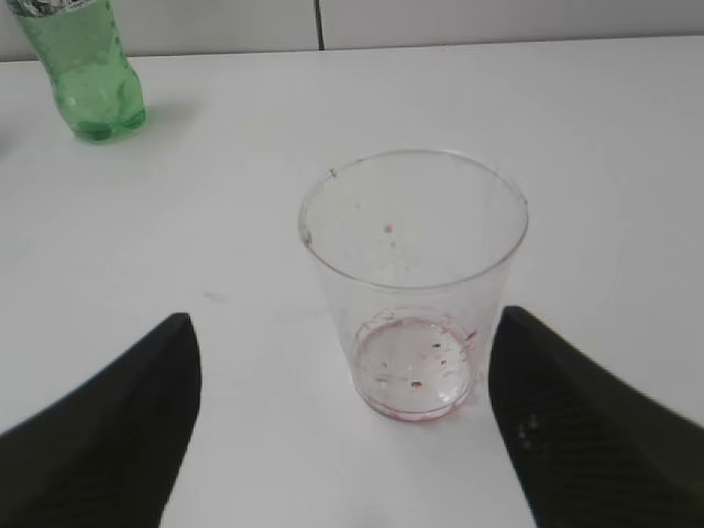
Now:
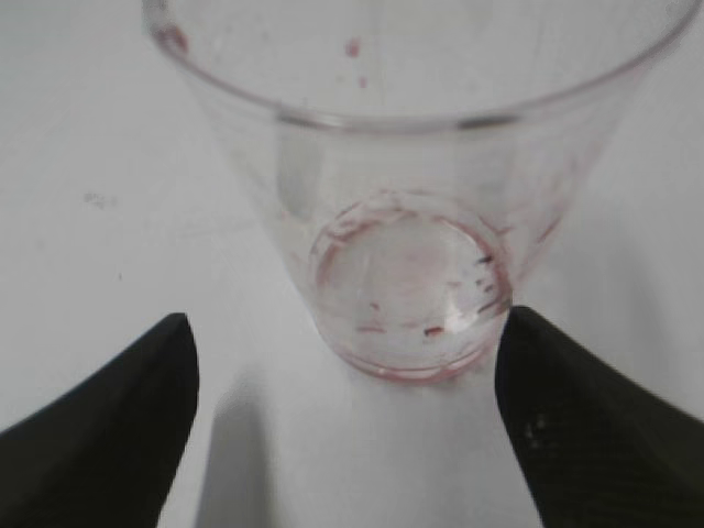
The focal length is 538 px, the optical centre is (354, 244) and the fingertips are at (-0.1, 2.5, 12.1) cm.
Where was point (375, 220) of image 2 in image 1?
[393, 320]
